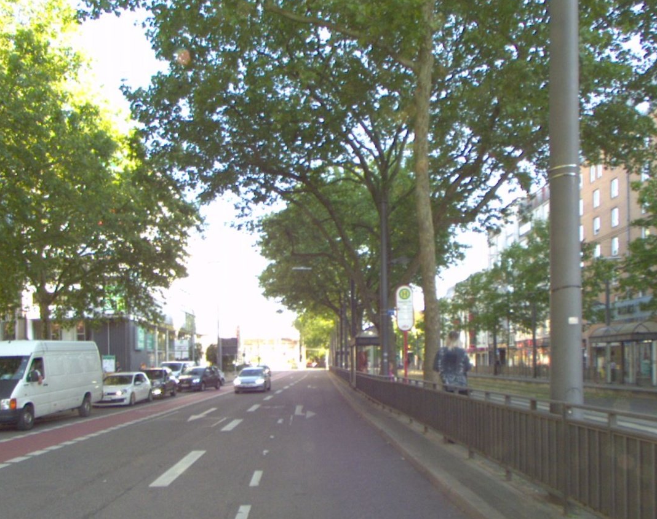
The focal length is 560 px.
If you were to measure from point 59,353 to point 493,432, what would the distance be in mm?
13976

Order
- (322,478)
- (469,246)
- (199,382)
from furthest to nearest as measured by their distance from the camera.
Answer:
(469,246) → (199,382) → (322,478)

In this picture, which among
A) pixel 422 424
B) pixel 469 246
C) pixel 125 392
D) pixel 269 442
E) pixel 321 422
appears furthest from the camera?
pixel 469 246

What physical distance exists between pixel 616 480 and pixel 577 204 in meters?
2.55

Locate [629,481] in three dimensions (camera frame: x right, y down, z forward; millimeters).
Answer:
(2071, 1548, 3839)

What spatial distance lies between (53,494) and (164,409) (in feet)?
48.4

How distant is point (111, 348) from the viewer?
56.8m

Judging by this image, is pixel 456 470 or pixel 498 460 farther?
pixel 456 470

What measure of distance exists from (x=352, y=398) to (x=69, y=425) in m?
11.2

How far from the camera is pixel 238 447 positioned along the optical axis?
10.6 meters

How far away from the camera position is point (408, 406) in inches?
468

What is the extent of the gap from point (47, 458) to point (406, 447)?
22.1 feet

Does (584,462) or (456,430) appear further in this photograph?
(456,430)

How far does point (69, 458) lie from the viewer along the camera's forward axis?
9.74m

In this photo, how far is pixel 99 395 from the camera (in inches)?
733

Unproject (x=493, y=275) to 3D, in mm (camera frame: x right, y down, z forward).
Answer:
(13615, 1723, 48929)

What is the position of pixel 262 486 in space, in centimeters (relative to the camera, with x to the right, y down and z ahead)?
(-90, 307, 713)

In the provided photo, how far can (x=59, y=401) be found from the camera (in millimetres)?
15528

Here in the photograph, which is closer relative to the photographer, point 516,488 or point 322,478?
point 516,488

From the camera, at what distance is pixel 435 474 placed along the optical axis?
7.30 meters

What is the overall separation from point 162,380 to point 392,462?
70.2ft

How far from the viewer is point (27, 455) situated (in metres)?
10.0

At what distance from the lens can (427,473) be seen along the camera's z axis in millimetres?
7317
